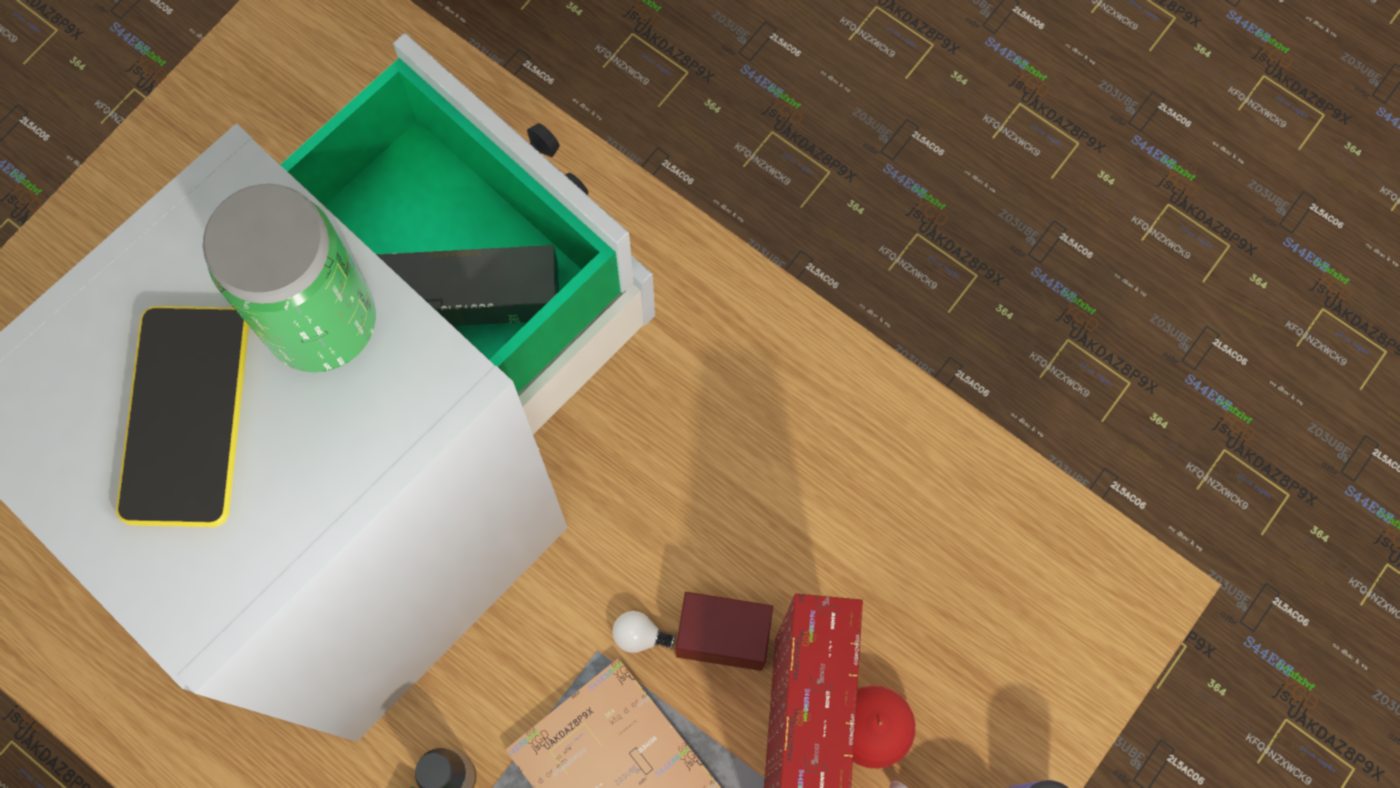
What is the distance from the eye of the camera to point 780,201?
7.863ft

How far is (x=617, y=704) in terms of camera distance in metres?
1.452

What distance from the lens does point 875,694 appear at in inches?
55.82

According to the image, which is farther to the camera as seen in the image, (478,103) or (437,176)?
(437,176)

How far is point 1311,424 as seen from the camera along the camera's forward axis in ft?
7.563

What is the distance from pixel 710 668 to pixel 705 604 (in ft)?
0.283

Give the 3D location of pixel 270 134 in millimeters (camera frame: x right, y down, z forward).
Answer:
(-451, -273, 1631)

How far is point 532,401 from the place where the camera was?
120.5cm

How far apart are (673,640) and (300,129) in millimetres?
668

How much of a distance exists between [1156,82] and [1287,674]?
36.76 inches

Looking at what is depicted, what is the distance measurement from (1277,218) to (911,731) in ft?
4.386

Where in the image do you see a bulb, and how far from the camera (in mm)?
(639, 633), 1453 mm

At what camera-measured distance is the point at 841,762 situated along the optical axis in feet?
3.885

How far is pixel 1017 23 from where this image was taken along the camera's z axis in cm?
248.5

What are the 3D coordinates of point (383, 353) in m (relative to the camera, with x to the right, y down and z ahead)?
(-0.212, -0.027, 1.040)

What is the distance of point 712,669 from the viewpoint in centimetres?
148.2

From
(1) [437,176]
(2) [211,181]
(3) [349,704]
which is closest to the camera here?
(2) [211,181]

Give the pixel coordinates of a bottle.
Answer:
[445,770]

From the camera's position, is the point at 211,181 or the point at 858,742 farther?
the point at 858,742
